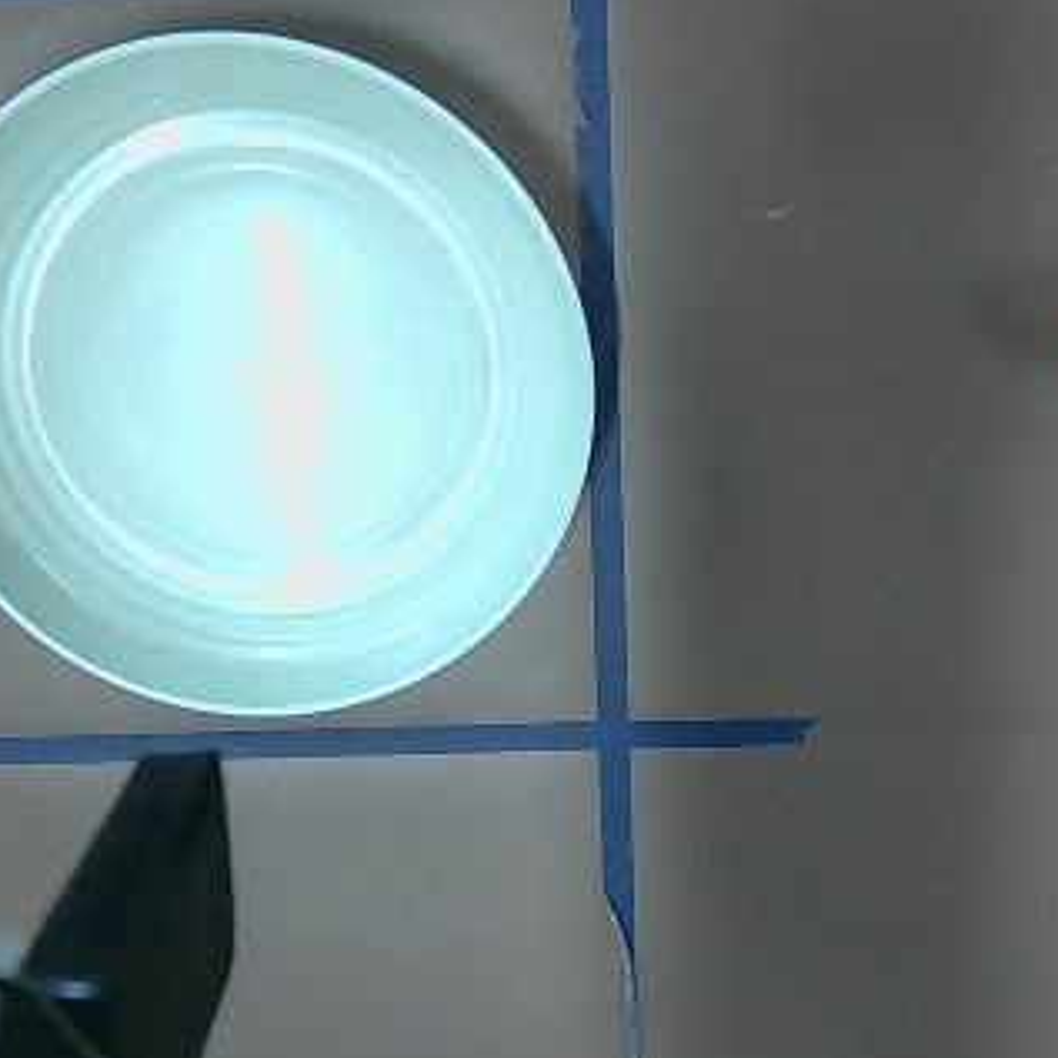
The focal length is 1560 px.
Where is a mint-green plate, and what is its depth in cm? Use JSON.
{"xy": [238, 355], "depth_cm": 45.5}
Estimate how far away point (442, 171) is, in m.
0.430
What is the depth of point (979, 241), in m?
0.444
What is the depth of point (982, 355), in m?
0.453
